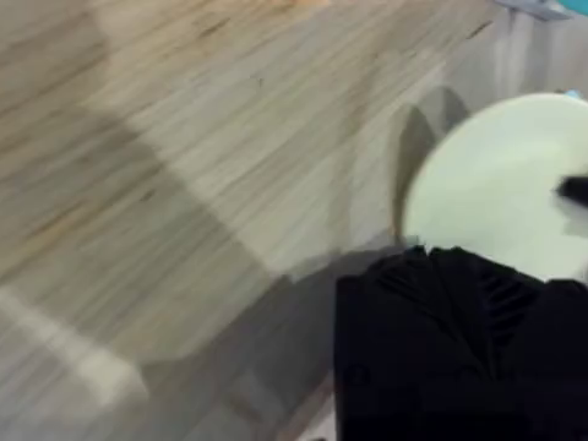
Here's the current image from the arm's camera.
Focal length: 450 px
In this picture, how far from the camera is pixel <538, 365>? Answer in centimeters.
Around 12.7 centimeters
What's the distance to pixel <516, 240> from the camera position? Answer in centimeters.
Around 22.6 centimeters
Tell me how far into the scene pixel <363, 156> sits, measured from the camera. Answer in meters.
Around 0.182 meters
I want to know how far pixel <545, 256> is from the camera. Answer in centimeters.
Around 23.5 centimeters
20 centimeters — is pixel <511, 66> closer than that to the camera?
Nope
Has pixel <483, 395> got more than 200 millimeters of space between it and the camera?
Nope
